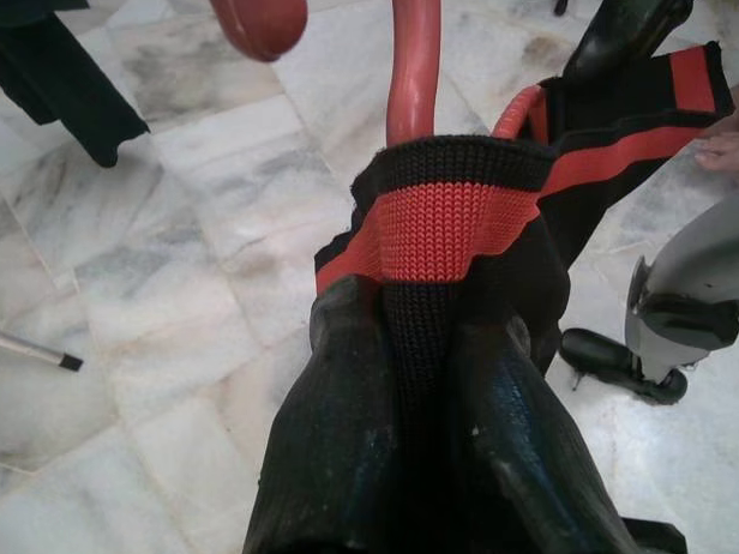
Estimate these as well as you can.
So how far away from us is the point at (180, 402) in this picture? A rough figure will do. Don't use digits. eight hundred twenty-two millimetres
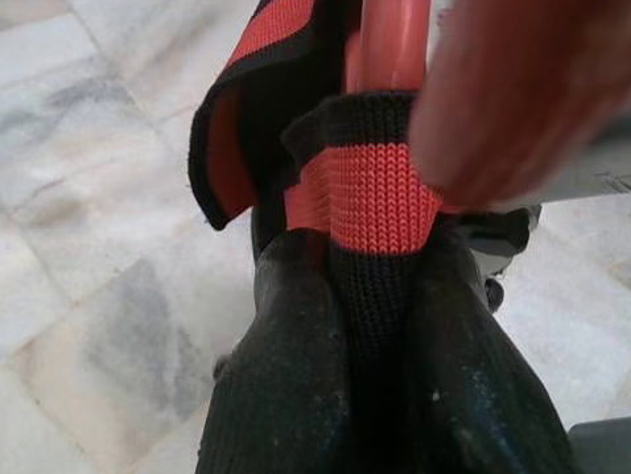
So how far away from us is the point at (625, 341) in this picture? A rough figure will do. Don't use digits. eight hundred ninety-six millimetres
